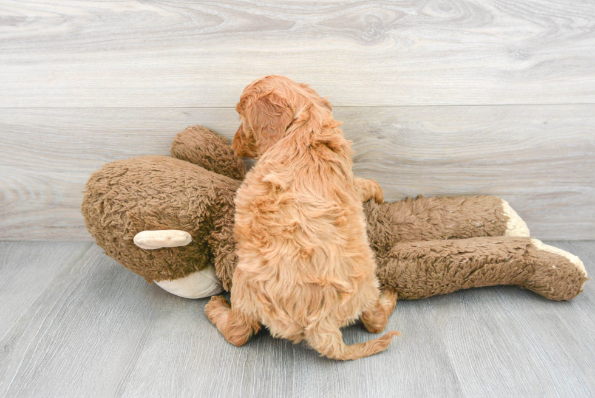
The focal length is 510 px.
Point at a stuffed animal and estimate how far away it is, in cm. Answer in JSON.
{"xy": [402, 236], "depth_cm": 76.7}
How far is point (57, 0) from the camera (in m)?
0.73
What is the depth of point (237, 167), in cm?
77.3
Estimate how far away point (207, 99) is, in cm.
76.5
